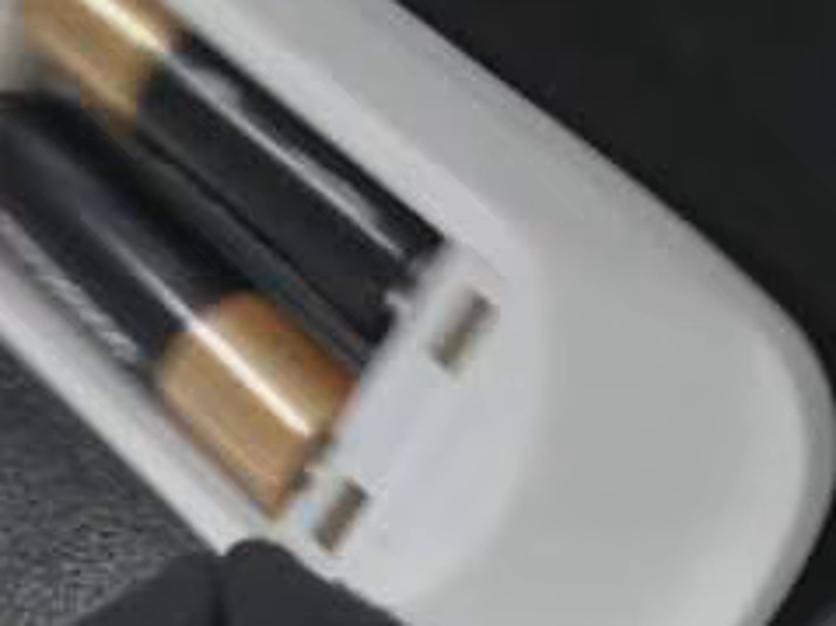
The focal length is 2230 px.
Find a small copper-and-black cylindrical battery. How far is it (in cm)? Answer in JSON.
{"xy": [257, 393], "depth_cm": 19.5}
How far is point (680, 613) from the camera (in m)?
0.189
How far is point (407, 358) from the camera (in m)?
0.189
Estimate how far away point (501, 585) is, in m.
0.190
